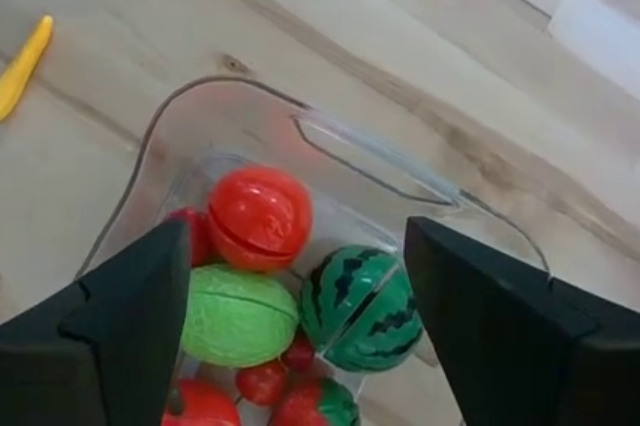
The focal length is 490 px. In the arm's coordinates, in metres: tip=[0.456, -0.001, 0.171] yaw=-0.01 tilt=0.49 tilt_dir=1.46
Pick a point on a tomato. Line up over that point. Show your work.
Tomato: pixel (258, 207)
Where the gripper would land: (274, 224)
Error right in the image ≈ -0.007 m
Error up in the image ≈ 0.009 m
Image right, in the arm's axes = (cos(yaw), sin(yaw)) = (cos(-0.01), sin(-0.01)) = (1.000, -0.010)
Image up, in the arm's axes = (-sin(yaw), cos(yaw)) = (0.010, 1.000)
Move = error right * image right + error up * image up = -0.007 * (1.000, -0.010) + 0.009 * (0.010, 1.000) = (-0.007, 0.009) m
New position = tip + move = (0.456, -0.001) + (-0.007, 0.009) = (0.449, 0.008) m
Length of the move = sqrt((-0.007)^2 + 0.009^2) = 0.011 m
Lined up to begin with (within 0.02 m)? 0.011 < 0.02, so yes
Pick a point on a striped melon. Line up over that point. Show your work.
Striped melon: pixel (358, 308)
Where the gripper would land: (274, 224)
Error right in the image ≈ 0.039 m
Error up in the image ≈ -0.038 m
Image right, in the arm's axes = (cos(yaw), sin(yaw)) = (cos(-0.01), sin(-0.01)) = (1.000, -0.010)
Image up, in the arm's axes = (-sin(yaw), cos(yaw)) = (0.010, 1.000)
Move = error right * image right + error up * image up = 0.039 * (1.000, -0.010) + (-0.038) * (0.010, 1.000) = (0.039, -0.038) m
New position = tip + move = (0.456, -0.001) + (0.039, -0.038) = (0.495, -0.039) m
Length of the move = sqrt(0.039^2 + (-0.038)^2) = 0.054 m
Lined up to begin with (within 0.02 m)? 0.054 >= 0.02, so no
